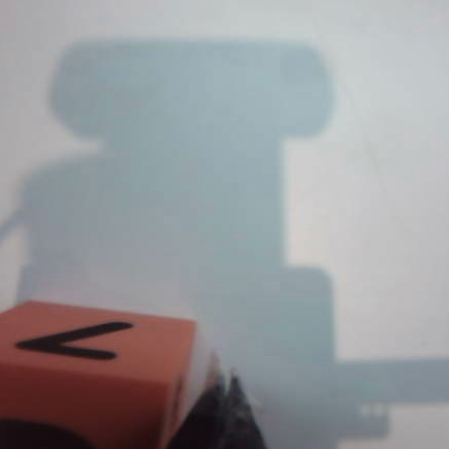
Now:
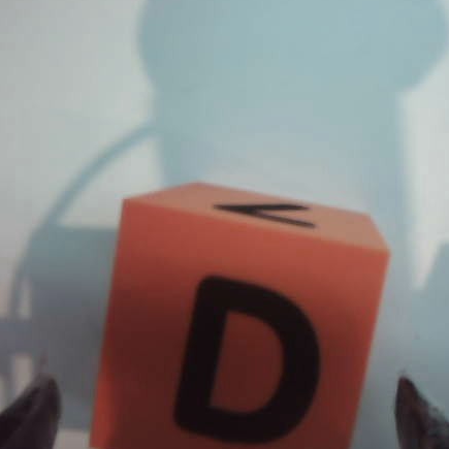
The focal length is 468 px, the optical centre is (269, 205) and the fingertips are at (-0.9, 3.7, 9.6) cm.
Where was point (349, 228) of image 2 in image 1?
[154, 352]
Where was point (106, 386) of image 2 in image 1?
out of view
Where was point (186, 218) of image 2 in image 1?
out of view
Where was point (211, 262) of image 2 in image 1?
[0, 408]
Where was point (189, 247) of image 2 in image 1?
out of view
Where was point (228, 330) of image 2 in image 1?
out of view
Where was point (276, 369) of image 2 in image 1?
out of view
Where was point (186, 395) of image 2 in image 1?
out of view
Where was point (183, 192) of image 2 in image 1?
out of view
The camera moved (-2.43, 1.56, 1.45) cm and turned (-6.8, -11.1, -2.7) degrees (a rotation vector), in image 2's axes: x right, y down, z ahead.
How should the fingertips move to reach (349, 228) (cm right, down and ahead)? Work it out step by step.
Match in image 1: (154, 352)
Lens distortion: small
Corrected for the turn = (154, 352) rotated by (6.8, 11.1, 2.7) degrees = (244, 286)
Disparity in x = 244 − 349 = -105 px
Pixels from centre = 244 − 269 = -25 px
Depth = (focal length × move right − pixels from centre × move ahead) ÷ disparity = (468 × (-2.43) − (-25) × 1.45) ÷ (-105) = (-1137.24 − (-36.25)) ÷ (-105) = -1100.99 ÷ (-105) = 10.5 cm
Right of the camera = (x − centre x) × depth ÷ focal length = (349 − 269) × 10.5 ÷ 468 = 1.8 cm
Down from the camera = (y − centre y) × depth ÷ focal length = (228 − 205) × 10.5 ÷ 468 = 0.5 cm
From the fingertips = (right, down, depth) − fingertips = (1.8, 0.5, 10.5) − (-0.9, 3.7, 9.6) = (2.7, -3.2, 0.9) cm
Would the fingertips close on that exact spot? no
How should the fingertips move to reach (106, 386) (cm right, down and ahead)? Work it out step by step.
Match in image 1: out of view, so can't triangulate
Depth ≈ 9.1 cm
Right of the camera = (x − centre x) × depth ÷ focal length = (106 − 269) × 9.1 ÷ 468 = -3.2 cm
Down from the camera = (y − centre y) × depth ÷ focal length = (386 − 205) × 9.1 ÷ 468 = 3.5 cm
From the fingertips = (right, down, depth) − fingertips = (-3.2, 3.5, 9.1) − (-0.9, 3.7, 9.6) = (-2.3, -0.2, -0.5) cm
Would the fingertips close on that exact spot? maybe
